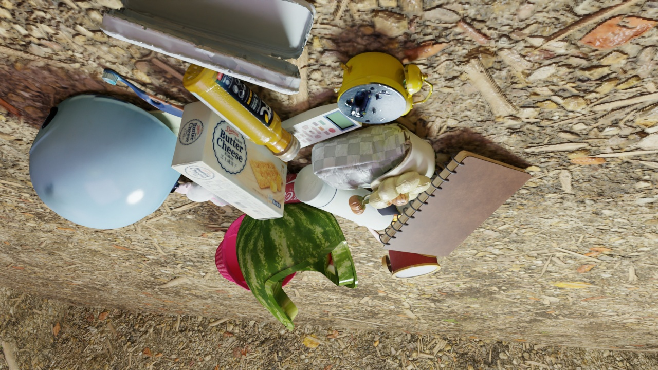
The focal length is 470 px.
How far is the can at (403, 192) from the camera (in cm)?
83.3
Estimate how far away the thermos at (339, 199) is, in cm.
85.2
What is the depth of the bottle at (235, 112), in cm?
63.6
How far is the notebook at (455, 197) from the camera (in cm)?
78.6
